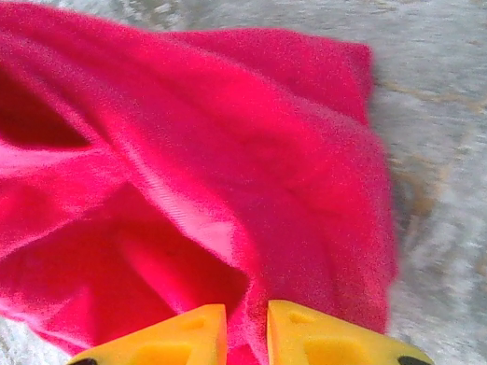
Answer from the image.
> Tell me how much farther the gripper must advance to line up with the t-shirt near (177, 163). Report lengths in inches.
Close to 0.6 in.
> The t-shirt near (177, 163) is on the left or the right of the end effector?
Left, I think.
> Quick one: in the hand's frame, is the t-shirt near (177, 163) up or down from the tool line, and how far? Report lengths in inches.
You'd move 1.4 in up.
